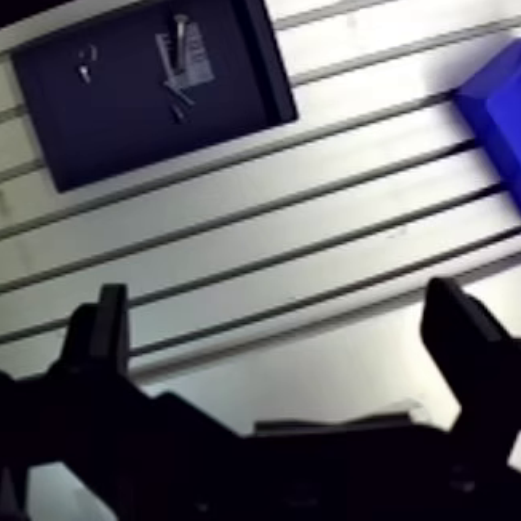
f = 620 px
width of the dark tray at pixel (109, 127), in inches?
~5.0 inches
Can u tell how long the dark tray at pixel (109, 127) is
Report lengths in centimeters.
~20.7 centimeters
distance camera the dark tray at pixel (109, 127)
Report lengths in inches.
~20.3 inches
